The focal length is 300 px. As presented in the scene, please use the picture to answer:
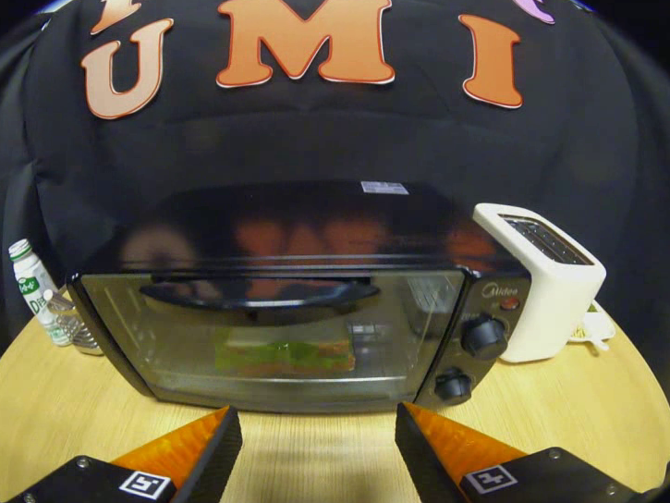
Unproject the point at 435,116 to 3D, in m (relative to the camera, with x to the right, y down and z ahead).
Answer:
(0.204, -0.317, 0.530)

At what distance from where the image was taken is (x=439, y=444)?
9.0cm

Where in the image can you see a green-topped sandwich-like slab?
[284, 355]

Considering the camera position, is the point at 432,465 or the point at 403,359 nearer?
the point at 432,465

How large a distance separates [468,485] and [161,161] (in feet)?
2.42

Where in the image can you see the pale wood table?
[18,415]

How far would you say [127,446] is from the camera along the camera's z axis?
182mm

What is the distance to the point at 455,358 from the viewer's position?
19.7 centimetres

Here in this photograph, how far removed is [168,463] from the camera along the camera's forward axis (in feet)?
0.23

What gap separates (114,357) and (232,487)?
0.17 metres

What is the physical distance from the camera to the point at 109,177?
58.3cm

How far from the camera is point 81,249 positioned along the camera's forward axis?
67.9 cm

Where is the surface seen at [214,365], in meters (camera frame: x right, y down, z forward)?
(-0.094, 0.101, 0.207)

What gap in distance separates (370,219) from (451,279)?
86mm

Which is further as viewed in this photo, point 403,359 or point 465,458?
point 403,359

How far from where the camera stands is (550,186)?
588 millimetres

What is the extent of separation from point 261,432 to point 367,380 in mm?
121

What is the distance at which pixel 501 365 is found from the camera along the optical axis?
30.9 cm

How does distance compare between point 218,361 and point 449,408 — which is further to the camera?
point 449,408
